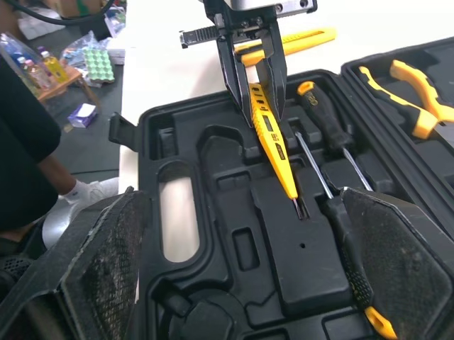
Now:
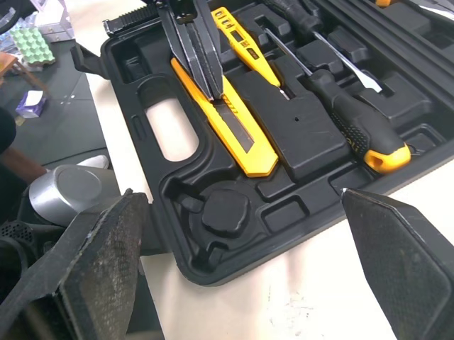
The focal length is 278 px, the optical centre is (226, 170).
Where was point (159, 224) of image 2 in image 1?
[135, 331]
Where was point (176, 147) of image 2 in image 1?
[180, 235]
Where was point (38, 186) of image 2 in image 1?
[54, 219]
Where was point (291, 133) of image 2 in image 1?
[294, 259]
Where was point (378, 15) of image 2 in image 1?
[411, 149]
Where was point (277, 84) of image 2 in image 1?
[294, 196]
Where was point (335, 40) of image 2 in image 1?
[362, 164]
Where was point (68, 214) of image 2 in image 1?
hidden
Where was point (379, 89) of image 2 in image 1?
hidden
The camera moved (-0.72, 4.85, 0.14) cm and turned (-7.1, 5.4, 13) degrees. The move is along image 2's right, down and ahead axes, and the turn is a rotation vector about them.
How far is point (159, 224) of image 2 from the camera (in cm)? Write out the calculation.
In image 1: (135, 331)
Lens distortion: small
With the camera's turn undone = (135, 331) rotated by (7.1, -5.4, -13) degrees = (146, 310)
Shift in y = 310 - 224 = 86 px
Pixels from centre = 310 - 170 = 140 px
Depth = (focal length * move down - pixels from centre * move ahead) / shift = (278 * 4.85 - 140 * 0.14) / 86 = (1348.3 - 19.6) / 86 = 1328.7 / 86 = 15.5 cm
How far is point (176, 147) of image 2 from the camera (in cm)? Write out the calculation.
In image 1: (180, 235)
Lens distortion: small
With the camera's turn undone = (180, 235) rotated by (7.1, -5.4, -13) degrees = (166, 212)
Shift in y = 212 - 147 = 65 px
Pixels from centre = 212 - 170 = 42 px
Depth = (focal length * move down - pixels from centre * move ahead) / shift = (278 * 4.85 - 42 * 0.14) / 65 = (1348.3 - 5.88) / 65 = 1342.42 / 65 = 20.7 cm
